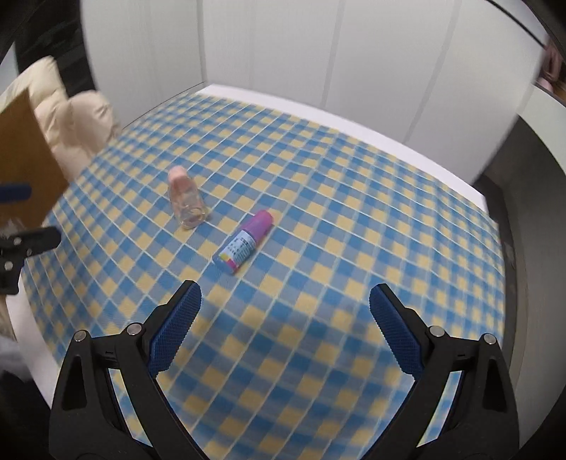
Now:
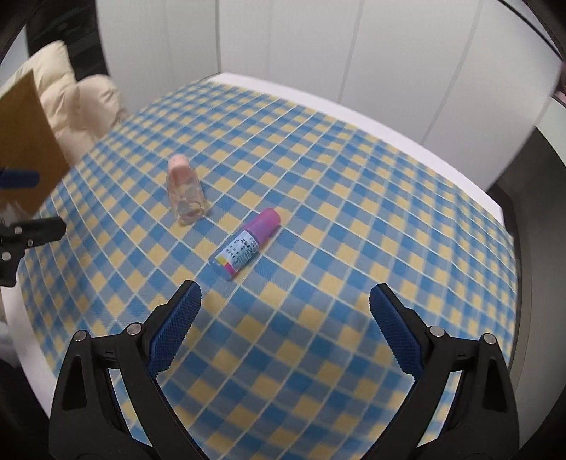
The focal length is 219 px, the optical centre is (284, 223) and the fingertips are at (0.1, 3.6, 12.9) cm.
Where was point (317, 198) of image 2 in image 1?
[305, 199]
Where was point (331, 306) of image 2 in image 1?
[323, 293]
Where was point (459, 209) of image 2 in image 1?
[440, 200]
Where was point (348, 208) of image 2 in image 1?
[334, 205]
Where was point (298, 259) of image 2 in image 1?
[290, 253]
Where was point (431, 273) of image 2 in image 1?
[413, 259]
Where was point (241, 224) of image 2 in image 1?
[238, 225]
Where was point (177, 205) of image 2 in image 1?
[180, 212]
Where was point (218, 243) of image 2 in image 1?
[219, 243]
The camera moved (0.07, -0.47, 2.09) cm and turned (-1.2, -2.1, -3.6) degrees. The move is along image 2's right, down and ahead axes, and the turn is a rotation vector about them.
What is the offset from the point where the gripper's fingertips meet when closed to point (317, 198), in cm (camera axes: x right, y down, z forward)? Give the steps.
Match in image 1: (305, 199)
Lens distortion: small
Corrected for the turn = (305, 199) rotated by (1.2, 2.1, 3.6) degrees = (315, 196)
Parallax in x = 315 - 317 = -2 px, too small to triangulate
Depth by eye ≈ 18.4 cm
Right of the camera = (x - centre x) · depth / focal length = (317 - 284) · 18.4 / 219 = 2.8 cm
Down from the camera = (y - centre y) · depth / focal length = (198 - 223) · 18.4 / 219 = -2.1 cm
From the fingertips = (right, down, depth) - fingertips = (2.8, -2.1, 18.4) - (0.1, 3.6, 12.9) = (2.7, -5.7, 5.5) cm
Would the fingertips close on that exact spot? no
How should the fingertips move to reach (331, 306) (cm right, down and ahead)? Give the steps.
Match in image 1: (323, 293)
Lens distortion: too large to triangulate
Depth by eye ≈ 13.7 cm
Right of the camera ≈ 3.2 cm
Down from the camera ≈ 5.5 cm
From the fingertips = (right, down, depth) - fingertips = (3.2, 5.5, 13.7) - (0.1, 3.6, 12.9) = (3.1, 1.9, 0.8) cm
Would the fingertips close on that exact spot? no
